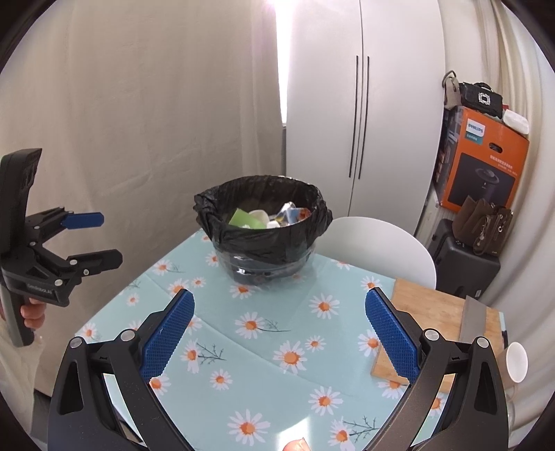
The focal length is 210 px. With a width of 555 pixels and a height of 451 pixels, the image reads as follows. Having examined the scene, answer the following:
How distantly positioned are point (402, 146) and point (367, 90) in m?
0.39

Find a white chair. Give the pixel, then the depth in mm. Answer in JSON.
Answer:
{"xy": [378, 246], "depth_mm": 553}

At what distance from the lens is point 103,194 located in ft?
1.64

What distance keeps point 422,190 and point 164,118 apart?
4.544ft

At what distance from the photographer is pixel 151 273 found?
50.2 cm

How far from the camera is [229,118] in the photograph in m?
0.89

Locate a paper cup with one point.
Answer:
[517,361]

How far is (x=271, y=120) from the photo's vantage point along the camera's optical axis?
1184mm

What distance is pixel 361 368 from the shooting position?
303 mm

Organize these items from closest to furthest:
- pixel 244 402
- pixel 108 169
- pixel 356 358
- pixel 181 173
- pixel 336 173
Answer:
pixel 244 402
pixel 356 358
pixel 108 169
pixel 181 173
pixel 336 173

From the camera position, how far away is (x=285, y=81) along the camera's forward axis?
3.745 feet

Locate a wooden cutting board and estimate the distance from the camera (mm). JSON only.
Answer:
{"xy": [437, 312], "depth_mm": 353}

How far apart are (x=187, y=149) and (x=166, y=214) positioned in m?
0.27

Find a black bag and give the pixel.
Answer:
(264, 229)

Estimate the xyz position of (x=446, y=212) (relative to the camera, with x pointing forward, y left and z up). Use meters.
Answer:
(0.871, -0.901, 0.097)

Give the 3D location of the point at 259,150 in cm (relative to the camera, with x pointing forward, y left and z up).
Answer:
(117.1, 10.1, 46.3)

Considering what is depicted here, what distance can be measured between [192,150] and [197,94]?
0.24 m

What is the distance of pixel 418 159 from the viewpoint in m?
1.00

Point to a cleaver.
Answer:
(474,319)

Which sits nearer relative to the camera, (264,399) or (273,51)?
(264,399)

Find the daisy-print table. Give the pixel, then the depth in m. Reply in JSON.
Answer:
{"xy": [278, 333], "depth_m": 0.378}

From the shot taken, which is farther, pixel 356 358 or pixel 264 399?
pixel 356 358

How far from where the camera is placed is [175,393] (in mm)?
261
